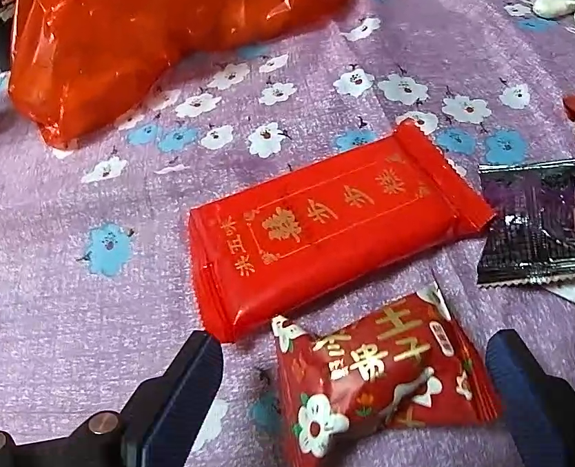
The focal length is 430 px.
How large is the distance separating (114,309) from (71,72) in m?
0.138

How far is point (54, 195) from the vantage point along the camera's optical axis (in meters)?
0.205

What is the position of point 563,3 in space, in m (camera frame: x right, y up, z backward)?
(0.206, 0.180, -0.241)

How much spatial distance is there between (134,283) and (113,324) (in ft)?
0.063

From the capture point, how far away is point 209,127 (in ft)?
0.712

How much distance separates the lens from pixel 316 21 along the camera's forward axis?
0.259 m

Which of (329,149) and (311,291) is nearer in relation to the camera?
(311,291)

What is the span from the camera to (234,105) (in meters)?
0.225

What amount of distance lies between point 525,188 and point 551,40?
162 millimetres

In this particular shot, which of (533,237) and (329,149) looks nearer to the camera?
(533,237)

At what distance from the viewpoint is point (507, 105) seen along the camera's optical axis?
197 mm

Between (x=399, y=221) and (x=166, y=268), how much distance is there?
0.094 m

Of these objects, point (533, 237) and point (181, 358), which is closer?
point (181, 358)

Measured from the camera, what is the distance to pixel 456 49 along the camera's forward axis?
0.750 ft

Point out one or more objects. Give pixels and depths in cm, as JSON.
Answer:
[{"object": "flowered packet", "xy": [382, 383], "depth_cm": 10.3}]

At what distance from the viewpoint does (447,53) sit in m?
0.227

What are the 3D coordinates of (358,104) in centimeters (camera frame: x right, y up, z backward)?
(3.4, 6.5, -20.3)

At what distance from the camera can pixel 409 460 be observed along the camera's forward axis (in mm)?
114
